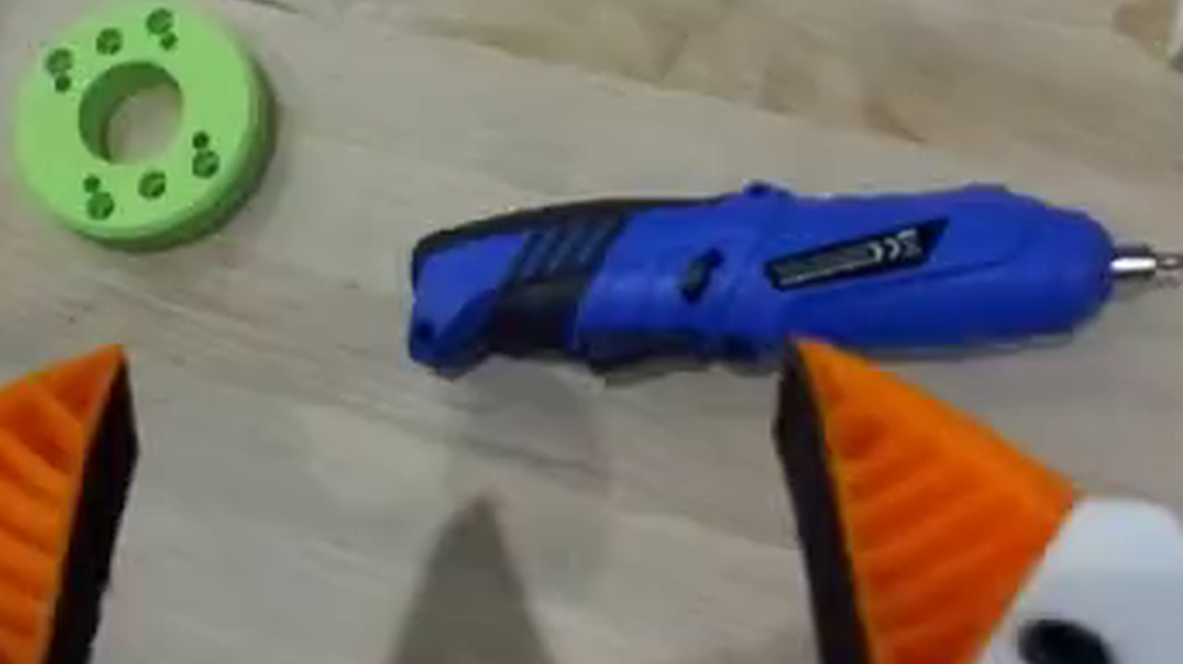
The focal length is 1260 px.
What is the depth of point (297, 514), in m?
0.408
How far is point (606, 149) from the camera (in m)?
0.422
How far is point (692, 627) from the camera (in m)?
0.379
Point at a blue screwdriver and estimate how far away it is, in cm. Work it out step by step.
Location: (613, 283)
Opposite edges: (414, 290), (1170, 252)
Apparent size = sqrt((1170 - 414)^2 + (290 - 252)^2) = 757 px
Physical size: about 22.4 cm
Depth = focal length * physical size / apparent size = 1260 * 22.4 / 757 = 37.3 cm
